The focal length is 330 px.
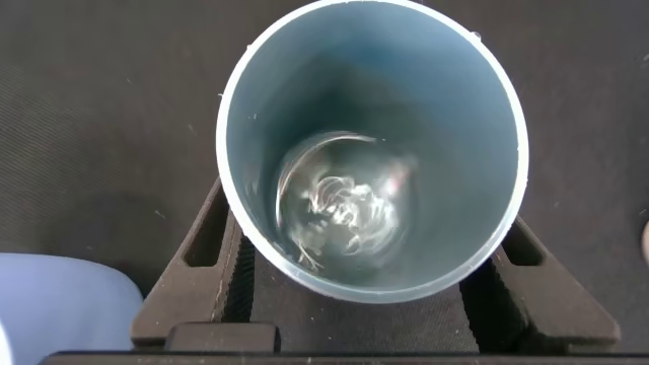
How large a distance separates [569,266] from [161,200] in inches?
9.76

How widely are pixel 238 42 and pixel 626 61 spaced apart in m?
0.263

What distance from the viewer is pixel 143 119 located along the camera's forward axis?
7.80 inches

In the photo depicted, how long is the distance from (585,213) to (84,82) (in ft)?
1.057

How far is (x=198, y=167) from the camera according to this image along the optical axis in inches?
7.70

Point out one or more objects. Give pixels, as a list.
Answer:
- cup (457, 132)

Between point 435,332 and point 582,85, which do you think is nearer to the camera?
point 435,332

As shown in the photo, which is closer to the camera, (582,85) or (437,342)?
(437,342)

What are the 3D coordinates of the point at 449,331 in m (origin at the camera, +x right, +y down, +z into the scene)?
(0.076, 0.086, 0.187)

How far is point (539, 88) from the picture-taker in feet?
0.704

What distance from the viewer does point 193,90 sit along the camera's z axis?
0.201 metres

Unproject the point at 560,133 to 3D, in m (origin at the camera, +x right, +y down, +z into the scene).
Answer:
(0.158, -0.031, 0.211)

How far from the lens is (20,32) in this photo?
20.3cm

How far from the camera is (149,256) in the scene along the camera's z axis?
0.607ft

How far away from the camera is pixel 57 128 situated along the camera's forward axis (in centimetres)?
19.5

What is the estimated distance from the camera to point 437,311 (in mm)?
188

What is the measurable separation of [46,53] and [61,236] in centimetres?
11.5
